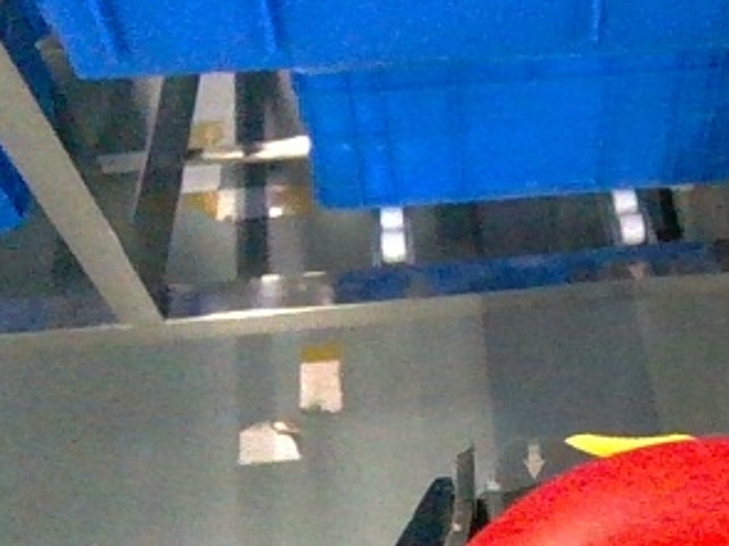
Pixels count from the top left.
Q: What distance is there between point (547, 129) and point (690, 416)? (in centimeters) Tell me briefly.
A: It's about 39.5cm.
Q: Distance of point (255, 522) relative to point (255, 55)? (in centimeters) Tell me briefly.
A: Around 72.0cm, point to point.
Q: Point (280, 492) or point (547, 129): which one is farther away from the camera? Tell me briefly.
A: Looks like point (280, 492).
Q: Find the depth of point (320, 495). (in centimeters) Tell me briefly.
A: I'd estimate 107.1cm.
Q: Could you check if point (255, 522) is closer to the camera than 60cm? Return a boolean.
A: False
